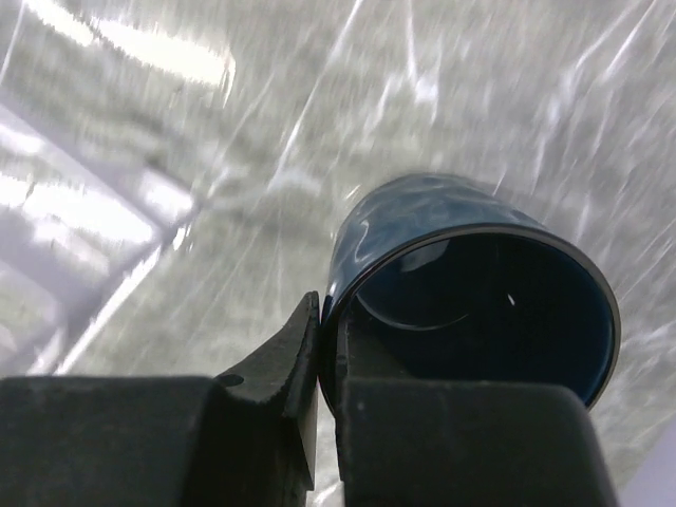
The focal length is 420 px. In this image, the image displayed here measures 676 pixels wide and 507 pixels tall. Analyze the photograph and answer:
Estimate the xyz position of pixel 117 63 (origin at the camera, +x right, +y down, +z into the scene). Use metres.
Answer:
(-0.095, -0.078, 0.170)

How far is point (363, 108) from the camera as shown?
0.585 ft

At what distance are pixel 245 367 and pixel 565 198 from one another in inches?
6.81

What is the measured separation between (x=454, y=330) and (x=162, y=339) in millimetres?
149

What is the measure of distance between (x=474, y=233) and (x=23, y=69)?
0.19 metres

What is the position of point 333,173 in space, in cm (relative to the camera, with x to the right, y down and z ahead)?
(-0.6, -3.5, 18.8)

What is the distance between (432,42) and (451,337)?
5.10 inches

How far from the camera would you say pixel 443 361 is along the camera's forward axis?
18.3 centimetres

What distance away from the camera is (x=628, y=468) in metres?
0.25

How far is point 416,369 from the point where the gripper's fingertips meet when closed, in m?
0.06

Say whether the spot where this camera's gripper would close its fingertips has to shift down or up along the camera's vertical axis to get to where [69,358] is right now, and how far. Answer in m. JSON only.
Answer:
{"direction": "down", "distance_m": 0.039}

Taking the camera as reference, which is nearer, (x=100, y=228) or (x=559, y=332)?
(x=559, y=332)

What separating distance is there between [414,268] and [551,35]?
0.12 m

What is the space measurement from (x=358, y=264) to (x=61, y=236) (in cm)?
15.6

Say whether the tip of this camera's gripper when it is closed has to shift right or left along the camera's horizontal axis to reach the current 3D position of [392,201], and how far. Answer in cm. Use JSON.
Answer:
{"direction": "right", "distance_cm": 2.3}

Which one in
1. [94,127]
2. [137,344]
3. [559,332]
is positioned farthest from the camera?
[137,344]

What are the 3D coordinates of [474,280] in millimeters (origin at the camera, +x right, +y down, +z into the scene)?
(61, 14, 198)

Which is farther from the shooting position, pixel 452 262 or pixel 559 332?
pixel 452 262

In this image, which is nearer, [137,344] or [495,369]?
[495,369]

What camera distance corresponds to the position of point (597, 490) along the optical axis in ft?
0.10

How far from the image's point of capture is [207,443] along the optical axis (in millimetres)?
36

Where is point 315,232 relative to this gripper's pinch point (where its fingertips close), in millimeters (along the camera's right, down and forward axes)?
(-9, -27, 48)

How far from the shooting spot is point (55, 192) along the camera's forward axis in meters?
0.19

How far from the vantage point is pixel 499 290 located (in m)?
0.19

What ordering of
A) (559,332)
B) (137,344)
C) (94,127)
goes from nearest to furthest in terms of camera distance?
(559,332), (94,127), (137,344)

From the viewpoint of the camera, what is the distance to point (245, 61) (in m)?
0.17

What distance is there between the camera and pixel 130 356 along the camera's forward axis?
219mm
